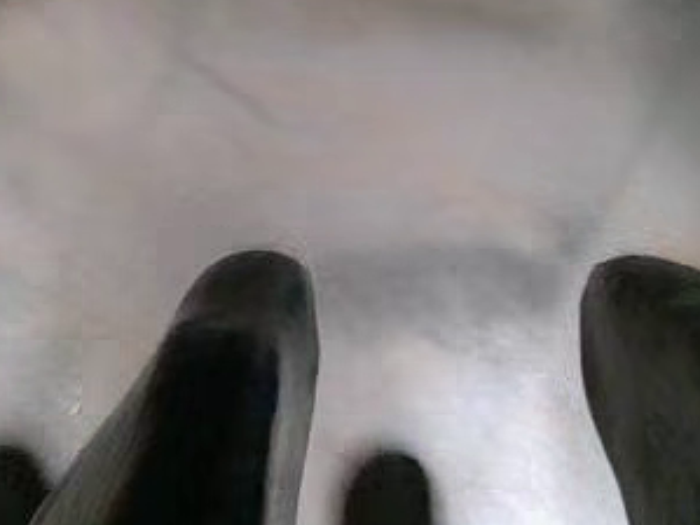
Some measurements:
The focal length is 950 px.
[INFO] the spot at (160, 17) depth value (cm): 72.6
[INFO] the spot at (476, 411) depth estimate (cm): 68.3
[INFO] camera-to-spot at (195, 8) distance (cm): 72.6
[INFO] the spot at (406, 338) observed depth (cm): 69.1
